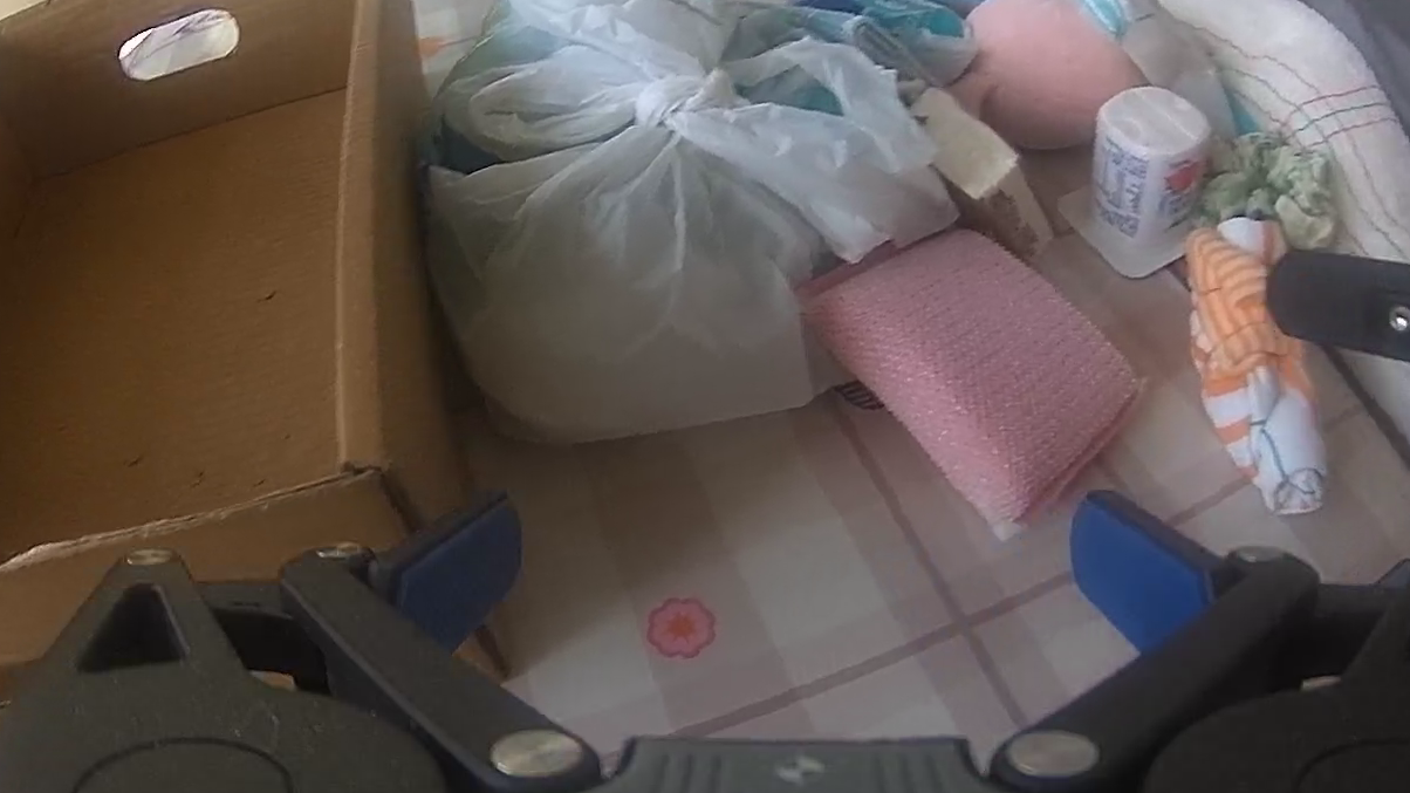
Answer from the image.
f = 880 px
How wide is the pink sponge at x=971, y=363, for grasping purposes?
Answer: 0.099 m.
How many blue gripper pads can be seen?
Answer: Two blue gripper pads can be seen.
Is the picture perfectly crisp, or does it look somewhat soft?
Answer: The picture looks somewhat soft, with fine details such as small print blurred.
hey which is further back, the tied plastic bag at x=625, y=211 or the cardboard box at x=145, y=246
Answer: The cardboard box.
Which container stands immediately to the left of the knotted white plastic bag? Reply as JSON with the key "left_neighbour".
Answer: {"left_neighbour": "open cardboard box"}
